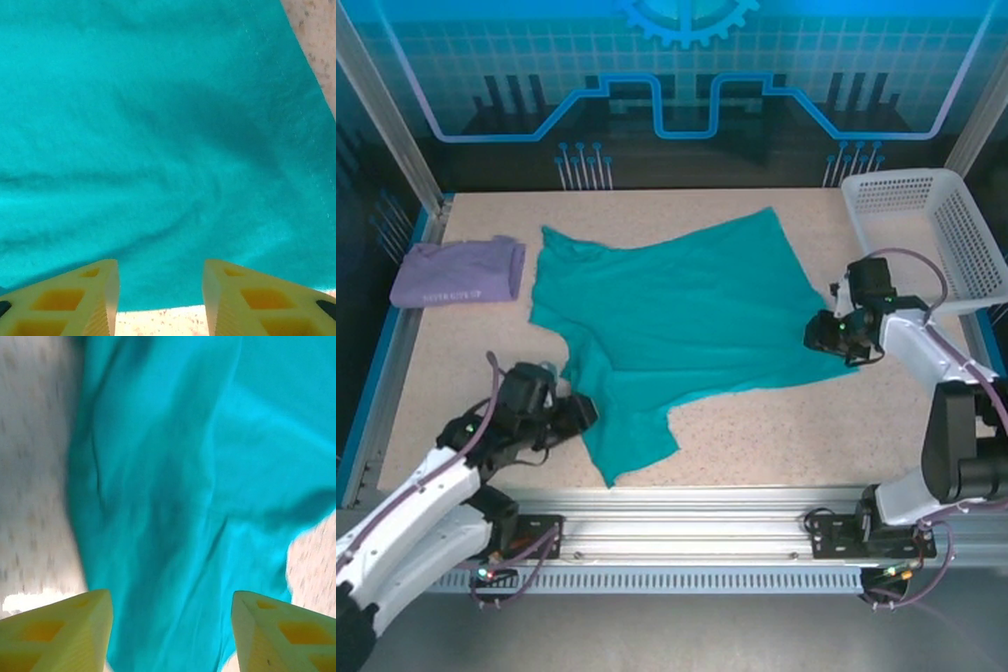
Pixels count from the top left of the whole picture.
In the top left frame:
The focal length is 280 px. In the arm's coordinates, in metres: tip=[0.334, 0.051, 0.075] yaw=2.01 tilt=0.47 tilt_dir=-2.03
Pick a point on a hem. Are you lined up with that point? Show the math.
Hem: at (297, 88)
Going straight down, the gripper lands at: (194, 223)
Offset right in the picture ≈ 0.050 m
Offset up in the picture ≈ 0.069 m
Picture right, in the arm's axes = (cos(yaw), sin(yaw)) = (cos(2.01), sin(2.01)) = (-0.425, 0.905)
Picture up, in the arm's axes = (-sin(yaw), cos(yaw)) = (-0.905, -0.425)
Move = offset right × picture right + offset up × picture up = 0.050 × (-0.425, 0.905) + 0.069 × (-0.905, -0.425) = (-0.084, 0.016) m
Goal = tip + move = (0.334, 0.051) + (-0.084, 0.016) = (0.250, 0.067) m
Distance to move = √((-0.084)² + 0.016²) = 0.086 m
Lined up (within 0.02 m)? 0.086 ≥ 0.02, so no
